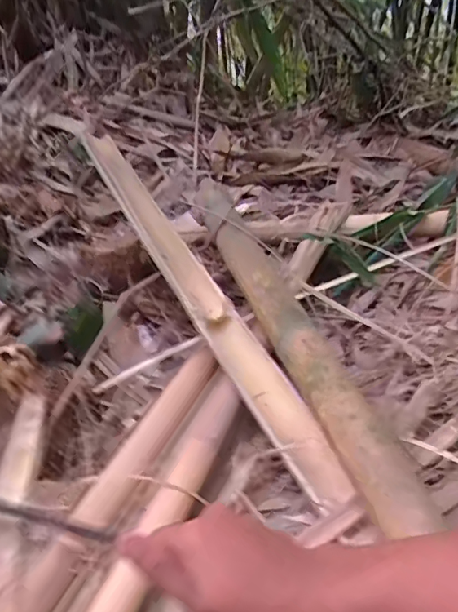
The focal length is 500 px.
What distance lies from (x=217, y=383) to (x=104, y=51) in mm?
1599

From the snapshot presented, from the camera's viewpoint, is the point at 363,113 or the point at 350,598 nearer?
the point at 350,598

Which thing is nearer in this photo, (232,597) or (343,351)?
(232,597)

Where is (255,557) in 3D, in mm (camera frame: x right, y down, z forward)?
(17, 161, 321)

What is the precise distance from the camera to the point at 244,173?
1220 mm

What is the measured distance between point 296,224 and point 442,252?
0.266 m

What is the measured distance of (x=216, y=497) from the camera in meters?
0.585

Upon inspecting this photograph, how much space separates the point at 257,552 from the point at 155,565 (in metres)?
0.067

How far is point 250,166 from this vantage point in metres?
1.274

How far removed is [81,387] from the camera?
756 mm

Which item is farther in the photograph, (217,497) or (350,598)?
(217,497)

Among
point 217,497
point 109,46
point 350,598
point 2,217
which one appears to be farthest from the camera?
point 109,46

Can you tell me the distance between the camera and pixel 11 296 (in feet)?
2.772

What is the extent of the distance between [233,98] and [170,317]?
143.3 centimetres

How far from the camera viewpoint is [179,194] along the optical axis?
3.660ft

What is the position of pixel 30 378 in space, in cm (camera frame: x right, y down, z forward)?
(-26.7, 9.7, 67.2)

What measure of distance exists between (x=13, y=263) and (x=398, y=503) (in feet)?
2.600

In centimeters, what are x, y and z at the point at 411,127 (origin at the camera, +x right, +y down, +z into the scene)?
(55.4, -54.0, 151.0)

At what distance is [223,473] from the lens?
0.601 m

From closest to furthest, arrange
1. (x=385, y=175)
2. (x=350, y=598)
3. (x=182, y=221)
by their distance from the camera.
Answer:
(x=350, y=598) < (x=182, y=221) < (x=385, y=175)

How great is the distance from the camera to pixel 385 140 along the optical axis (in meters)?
1.517

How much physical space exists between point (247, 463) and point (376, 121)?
4.383ft

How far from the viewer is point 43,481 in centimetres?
63.0
